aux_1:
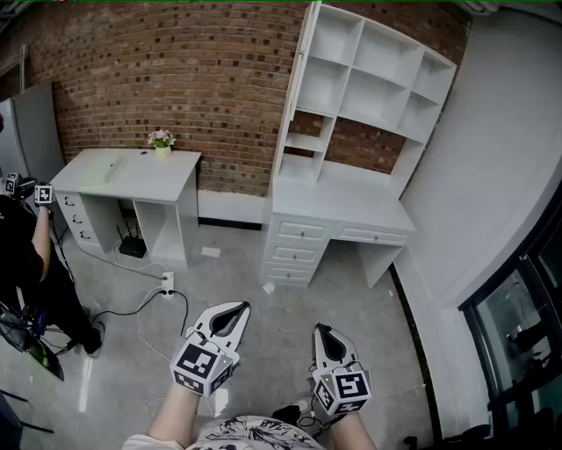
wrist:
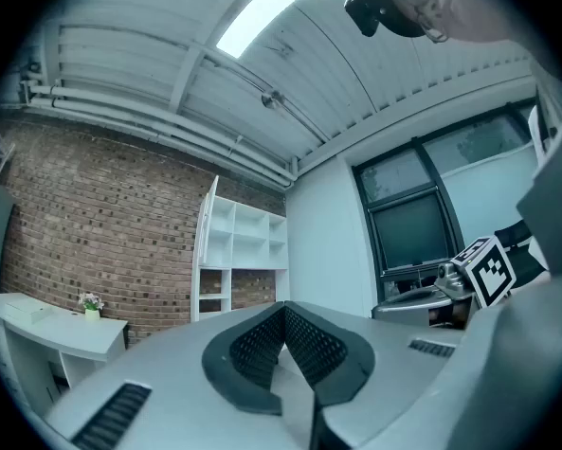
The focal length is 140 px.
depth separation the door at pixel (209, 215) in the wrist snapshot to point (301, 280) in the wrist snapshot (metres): 0.93
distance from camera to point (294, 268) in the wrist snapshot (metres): 1.99
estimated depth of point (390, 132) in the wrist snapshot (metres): 1.29
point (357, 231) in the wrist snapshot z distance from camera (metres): 1.44
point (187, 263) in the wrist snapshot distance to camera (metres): 1.22
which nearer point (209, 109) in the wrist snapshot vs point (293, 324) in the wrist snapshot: point (293, 324) in the wrist snapshot
